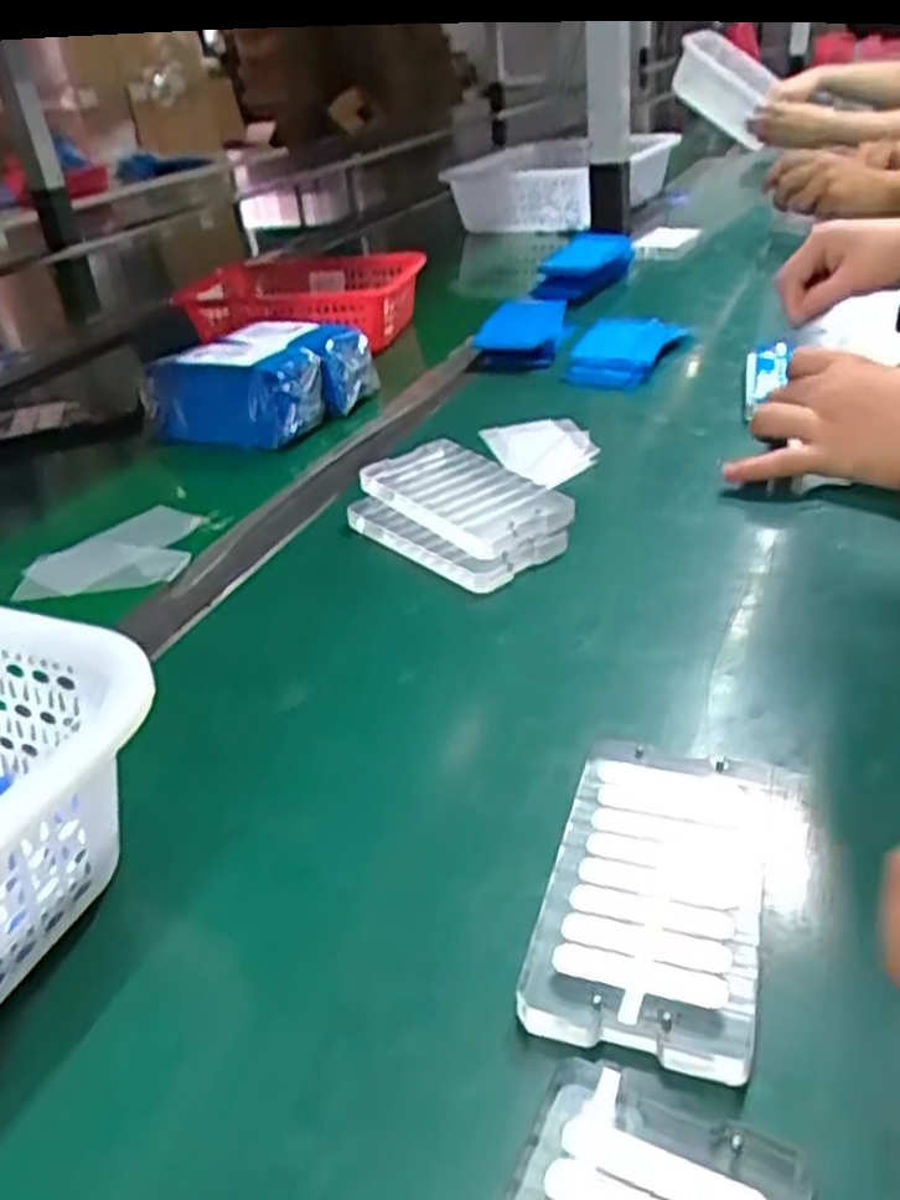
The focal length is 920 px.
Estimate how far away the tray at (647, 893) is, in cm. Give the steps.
Edges: (749, 764), (666, 1070)
Physical size ≈ 10.7 cm
Size in the image = √((749 − 666)² + (1070 − 764)²) = 317 px
Depth = focal length × physical size ÷ size in the image = 920 × 10.7 ÷ 317 = 31.1 cm
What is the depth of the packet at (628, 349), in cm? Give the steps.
Edges: (576, 343), (685, 343)
Physical size ≈ 9.2 cm
Size in the image = 685 − 576 = 109 px
Depth = focal length × physical size ÷ size in the image = 920 × 9.2 ÷ 109 = 77.7 cm
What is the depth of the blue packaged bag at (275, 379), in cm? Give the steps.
Edges: (153, 429), (371, 350)
Physical size ≈ 18.4 cm
Size in the image = √((371 − 153)² + (429 − 350)²) = 232 px
Depth = focal length × physical size ÷ size in the image = 920 × 18.4 ÷ 232 = 73.0 cm
